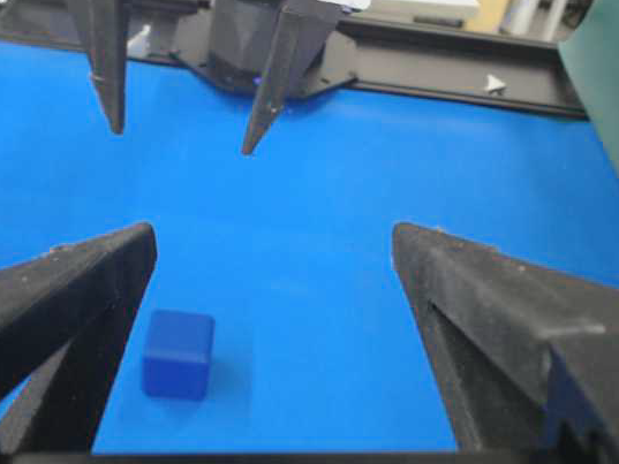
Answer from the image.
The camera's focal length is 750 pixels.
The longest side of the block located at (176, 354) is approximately 0.055 m.
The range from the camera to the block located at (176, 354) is 0.426 m.
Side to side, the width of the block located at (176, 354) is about 0.038 m.
